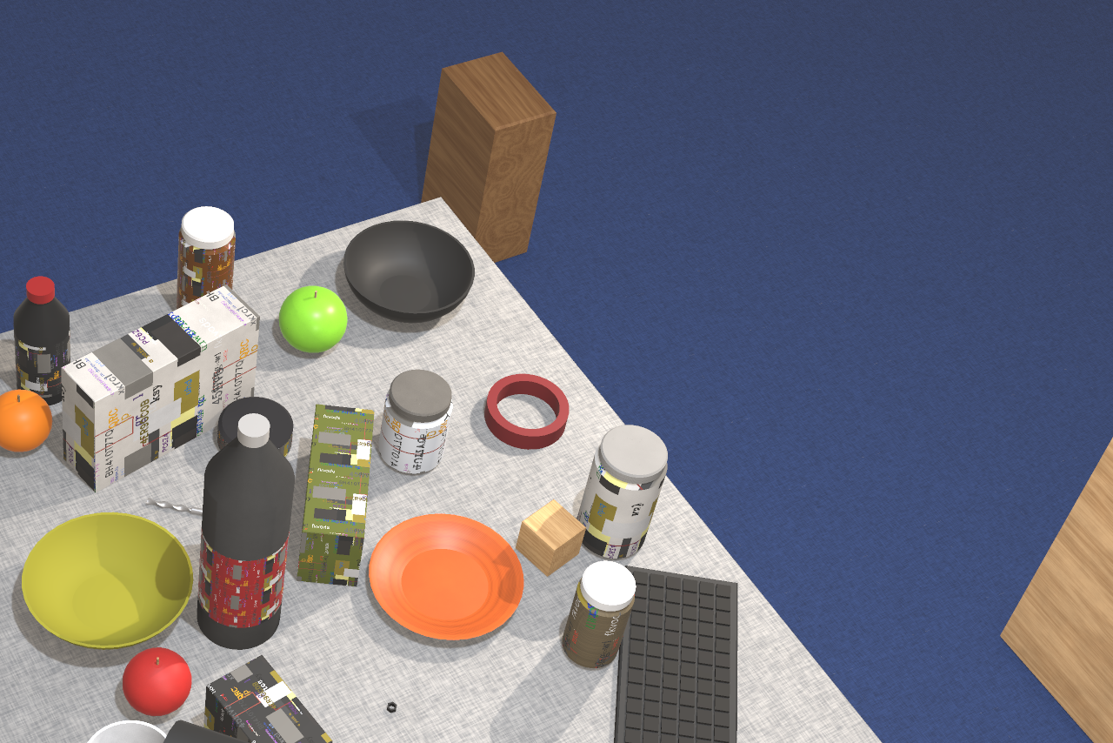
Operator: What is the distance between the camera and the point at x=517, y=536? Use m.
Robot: 2.23
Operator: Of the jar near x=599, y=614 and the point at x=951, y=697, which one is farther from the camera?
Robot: point at x=951, y=697
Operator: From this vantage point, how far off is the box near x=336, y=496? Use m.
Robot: 2.12
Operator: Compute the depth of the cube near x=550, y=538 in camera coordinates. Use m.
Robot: 2.17
